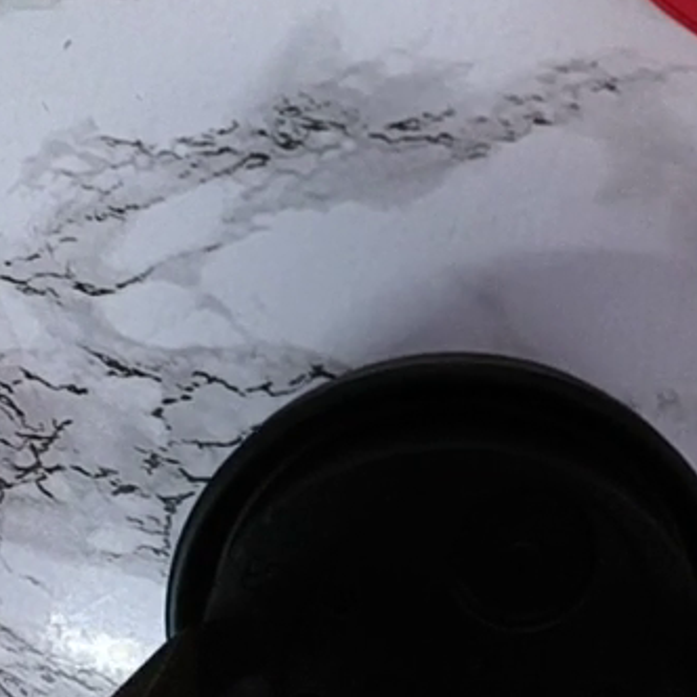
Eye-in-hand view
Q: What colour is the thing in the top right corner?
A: The thing in the top right corner is red.
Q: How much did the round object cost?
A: Can't tell from the photo.
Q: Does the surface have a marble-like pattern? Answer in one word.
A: Yes
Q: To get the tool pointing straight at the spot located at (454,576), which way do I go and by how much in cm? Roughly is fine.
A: Just 0 centimetres left and 2 centimetres up.
